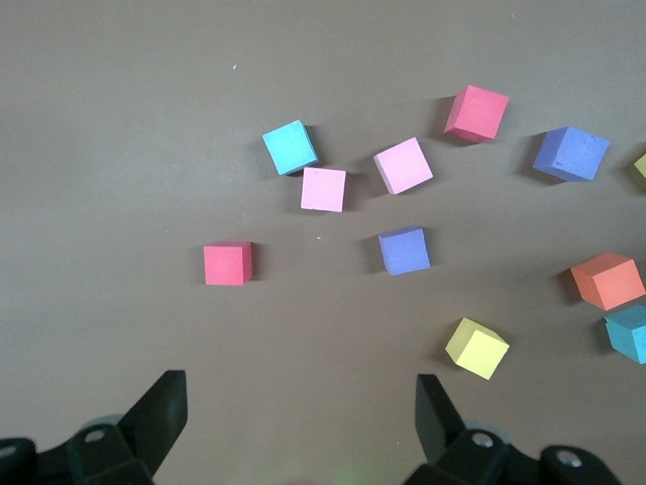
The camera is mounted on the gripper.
Fingertips to the teal-blue block at pixel 288,143, what's the distance? Answer in a sentence.

The gap is 44.8 cm.

Say how far the tool tip is from the red block at pixel 227,260. Tell me briefly.

About 44.6 cm straight-line.

